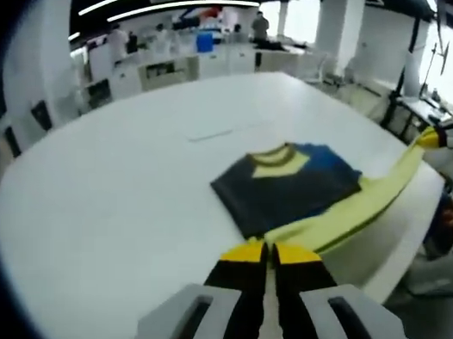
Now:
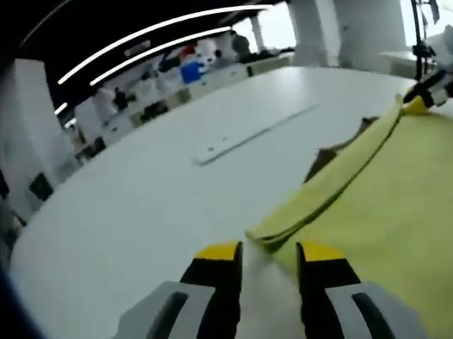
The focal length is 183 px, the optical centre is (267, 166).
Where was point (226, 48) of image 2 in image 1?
[246, 24]
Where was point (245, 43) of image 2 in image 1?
[265, 26]
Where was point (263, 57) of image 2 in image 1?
[275, 48]
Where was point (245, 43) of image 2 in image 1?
[265, 27]
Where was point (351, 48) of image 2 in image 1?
[360, 66]
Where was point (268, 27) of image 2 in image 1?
[294, 15]
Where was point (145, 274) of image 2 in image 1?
[156, 184]
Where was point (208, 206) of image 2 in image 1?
[190, 163]
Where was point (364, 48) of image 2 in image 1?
[374, 69]
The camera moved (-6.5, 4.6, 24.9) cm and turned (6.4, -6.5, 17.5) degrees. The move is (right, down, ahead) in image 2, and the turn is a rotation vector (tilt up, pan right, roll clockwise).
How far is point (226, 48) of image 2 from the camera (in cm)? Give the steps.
Same point in image 1: (246, 24)
Lens distortion: too large to triangulate
Estimated depth ≈ 486.0 cm
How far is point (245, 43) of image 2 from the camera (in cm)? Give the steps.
Same point in image 1: (265, 27)
Lens distortion: too large to triangulate
Estimated depth ≈ 394.7 cm
